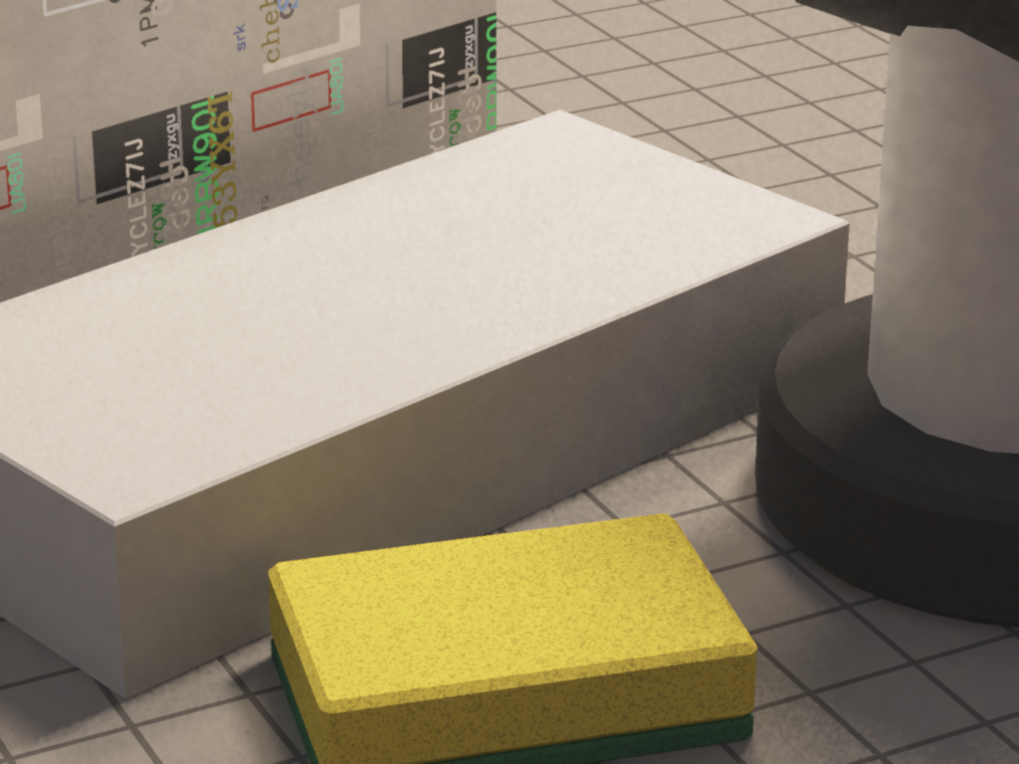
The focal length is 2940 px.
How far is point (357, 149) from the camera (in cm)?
89.0
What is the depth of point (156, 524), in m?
0.68
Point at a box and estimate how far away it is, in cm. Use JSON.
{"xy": [376, 377], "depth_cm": 73.3}
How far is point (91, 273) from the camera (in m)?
0.79
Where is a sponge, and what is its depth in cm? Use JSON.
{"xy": [512, 649], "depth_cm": 66.0}
